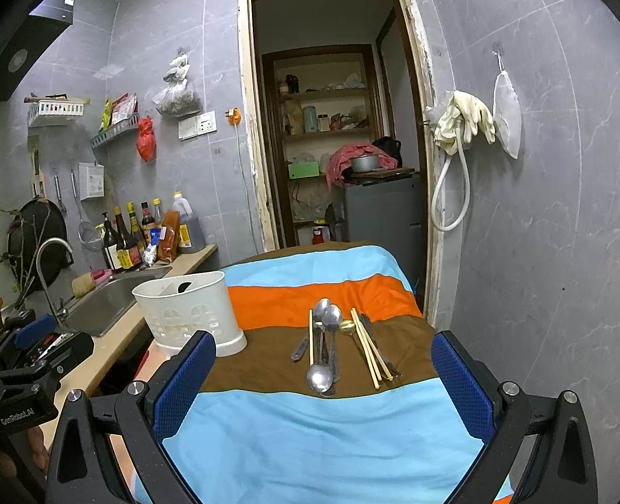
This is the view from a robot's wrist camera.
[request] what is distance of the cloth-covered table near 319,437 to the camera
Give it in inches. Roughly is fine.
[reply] Somewhere near 9 inches.
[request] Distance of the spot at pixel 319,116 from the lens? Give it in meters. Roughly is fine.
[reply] Roughly 2.06 meters from the viewpoint.
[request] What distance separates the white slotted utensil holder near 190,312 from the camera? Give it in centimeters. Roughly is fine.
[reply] About 36 centimeters.
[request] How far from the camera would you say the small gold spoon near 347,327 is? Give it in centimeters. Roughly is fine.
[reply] Its depth is about 41 centimeters.
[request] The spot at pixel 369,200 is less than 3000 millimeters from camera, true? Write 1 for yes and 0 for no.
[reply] 1
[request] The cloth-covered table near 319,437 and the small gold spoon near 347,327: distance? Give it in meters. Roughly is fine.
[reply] I get 0.21 meters.
